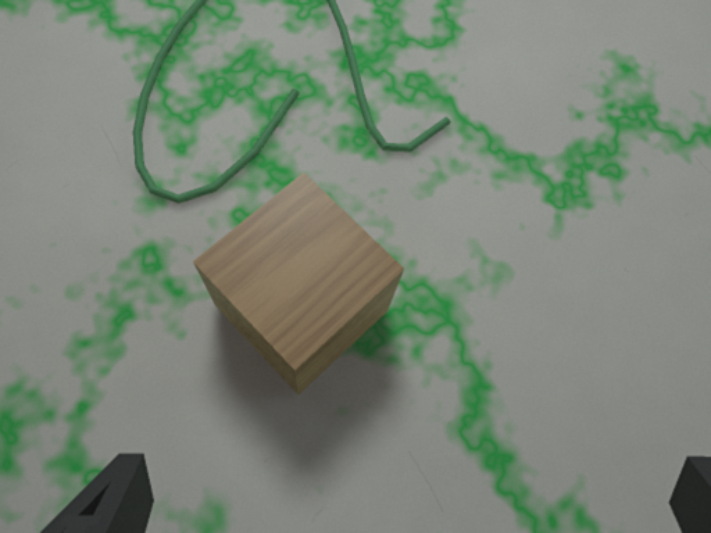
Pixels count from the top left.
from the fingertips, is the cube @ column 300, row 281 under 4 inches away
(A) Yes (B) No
A
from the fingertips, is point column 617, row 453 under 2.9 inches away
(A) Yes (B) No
B
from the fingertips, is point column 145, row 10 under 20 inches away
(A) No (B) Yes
B
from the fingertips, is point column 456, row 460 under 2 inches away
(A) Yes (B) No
B
